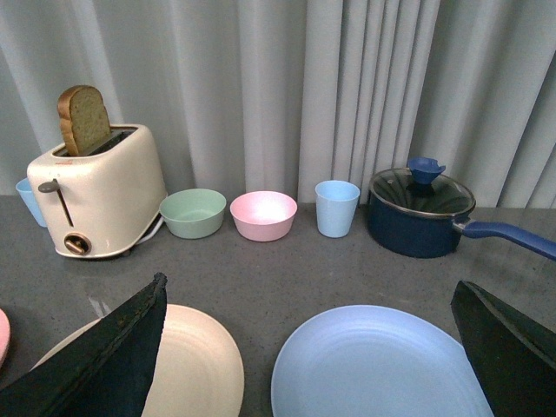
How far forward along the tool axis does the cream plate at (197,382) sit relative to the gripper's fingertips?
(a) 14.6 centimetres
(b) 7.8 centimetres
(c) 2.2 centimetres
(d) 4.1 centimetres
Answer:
a
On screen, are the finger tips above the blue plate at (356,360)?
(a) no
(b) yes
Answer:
b
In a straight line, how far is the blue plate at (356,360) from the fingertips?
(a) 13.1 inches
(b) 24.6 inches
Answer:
a
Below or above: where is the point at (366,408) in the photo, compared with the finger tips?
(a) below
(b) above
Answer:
a
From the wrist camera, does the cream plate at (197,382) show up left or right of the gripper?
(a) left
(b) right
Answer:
a
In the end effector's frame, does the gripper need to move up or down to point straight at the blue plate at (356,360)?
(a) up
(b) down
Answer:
b
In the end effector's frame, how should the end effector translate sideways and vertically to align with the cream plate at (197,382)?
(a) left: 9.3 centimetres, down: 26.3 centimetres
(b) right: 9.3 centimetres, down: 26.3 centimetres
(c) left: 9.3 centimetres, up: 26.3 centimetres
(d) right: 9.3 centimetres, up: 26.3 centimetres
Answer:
a
